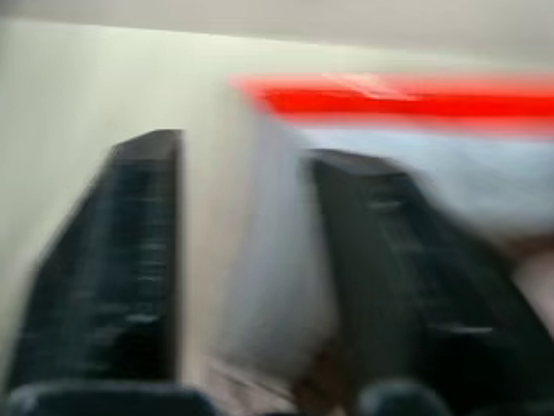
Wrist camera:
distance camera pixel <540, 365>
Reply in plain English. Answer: From where the picture was taken, pixel <540, 365> is about 71 millimeters away.
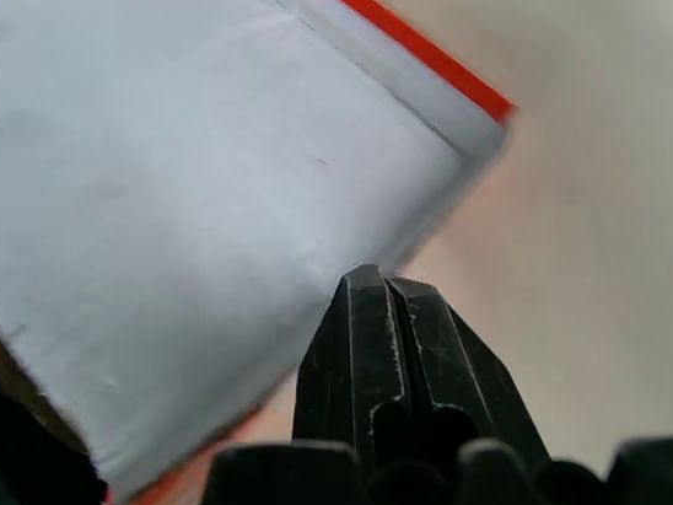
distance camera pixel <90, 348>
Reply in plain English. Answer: From where the picture was taken, pixel <90, 348> is about 98 millimeters away.
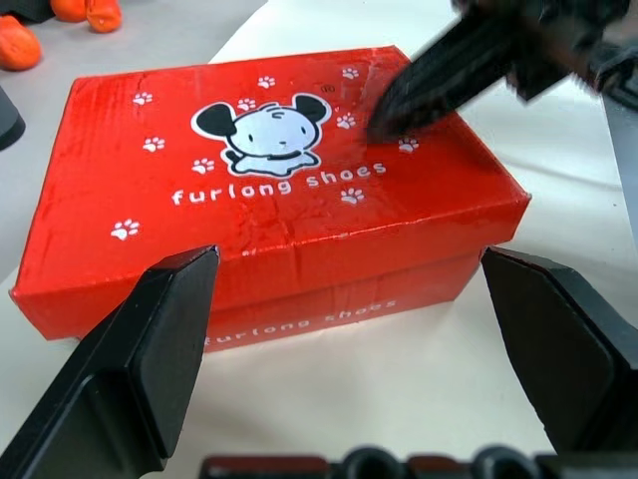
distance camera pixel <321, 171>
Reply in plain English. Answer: From where the picture was taken, pixel <321, 171> is about 180 millimeters away.
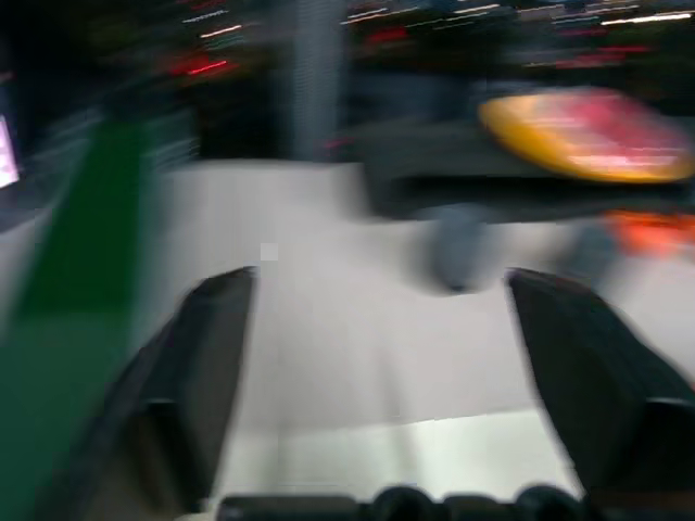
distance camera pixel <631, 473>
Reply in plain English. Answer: From where the picture was taken, pixel <631, 473> is about 65 millimeters away.
